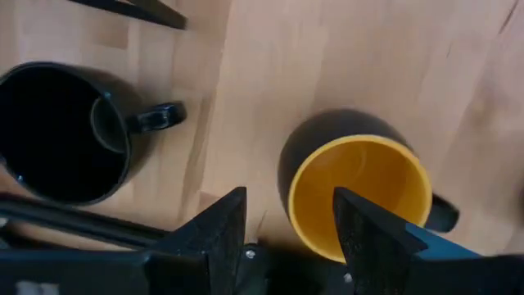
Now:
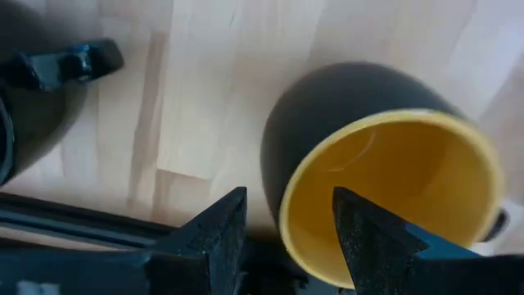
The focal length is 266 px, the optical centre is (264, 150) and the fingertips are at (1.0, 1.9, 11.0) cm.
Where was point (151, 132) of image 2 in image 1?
[198, 165]
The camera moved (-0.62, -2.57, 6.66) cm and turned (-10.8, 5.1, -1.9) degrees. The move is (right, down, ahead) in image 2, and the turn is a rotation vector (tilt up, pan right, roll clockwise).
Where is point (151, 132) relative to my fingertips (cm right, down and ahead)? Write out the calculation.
Match in image 1: (198, 165)
Lens distortion: small
Corrected for the turn = (198, 165) rotated by (10.8, -5.1, 1.9) degrees = (172, 112)
Disparity in x = 172 - 151 = 21 px
Pixels from centre = 172 - 264 = -92 px
Depth = (focal length · move right - pixels from centre · move ahead) / disparity = (266 · (-0.62) - (-92) · 6.66) / 21 = (-164.92 - (-612.72)) / 21 = 447.8 / 21 = 21.3 cm
Right of the camera = (x - centre x) · depth / focal length = (151 - 264) · 21.3 / 266 = -9.0 cm
Down from the camera = (y - centre y) · depth / focal length = (132 - 150) · 21.3 / 266 = -1.4 cm
Offset = (right, down, depth) - fingertips = (-9.0, -1.4, 21.3) - (1.0, 1.9, 11.0) = (-10.0, -3.3, 10.3) cm
If I closed now, would that point be between the fingertips? no
